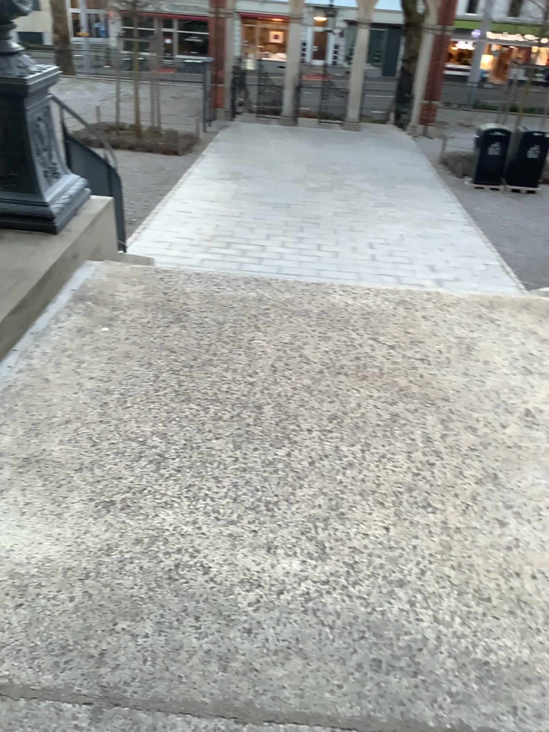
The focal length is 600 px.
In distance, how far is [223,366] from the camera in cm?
259

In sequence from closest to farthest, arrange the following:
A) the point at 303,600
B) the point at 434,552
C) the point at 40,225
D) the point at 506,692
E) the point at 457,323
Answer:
1. the point at 506,692
2. the point at 303,600
3. the point at 434,552
4. the point at 457,323
5. the point at 40,225

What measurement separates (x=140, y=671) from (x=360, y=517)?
0.79 m

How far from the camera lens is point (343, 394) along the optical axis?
8.06ft

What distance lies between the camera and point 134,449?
2090 mm

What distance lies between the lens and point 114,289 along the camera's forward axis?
3.19 meters

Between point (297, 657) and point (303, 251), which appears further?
point (303, 251)

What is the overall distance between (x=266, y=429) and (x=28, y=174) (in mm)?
2055

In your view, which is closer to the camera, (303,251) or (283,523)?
(283,523)

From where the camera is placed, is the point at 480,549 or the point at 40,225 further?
the point at 40,225

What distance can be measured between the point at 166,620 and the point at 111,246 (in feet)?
9.28

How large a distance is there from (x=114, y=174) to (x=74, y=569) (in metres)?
2.96

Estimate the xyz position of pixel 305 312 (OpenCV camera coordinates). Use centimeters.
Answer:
(17, -24, 310)

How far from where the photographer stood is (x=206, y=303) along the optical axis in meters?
3.11

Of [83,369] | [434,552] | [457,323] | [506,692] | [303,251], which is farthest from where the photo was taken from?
[303,251]

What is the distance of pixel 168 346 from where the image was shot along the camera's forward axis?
8.87ft

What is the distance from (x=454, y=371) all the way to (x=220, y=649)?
164 cm

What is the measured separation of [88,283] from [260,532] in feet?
6.43

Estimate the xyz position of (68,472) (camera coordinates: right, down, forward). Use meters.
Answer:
(-0.67, 0.37, 1.98)

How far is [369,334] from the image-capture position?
2.92 meters

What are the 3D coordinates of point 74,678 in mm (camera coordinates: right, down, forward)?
(-461, 740, 1396)

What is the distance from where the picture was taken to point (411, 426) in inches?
90.8

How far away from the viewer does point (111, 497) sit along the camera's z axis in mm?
1888
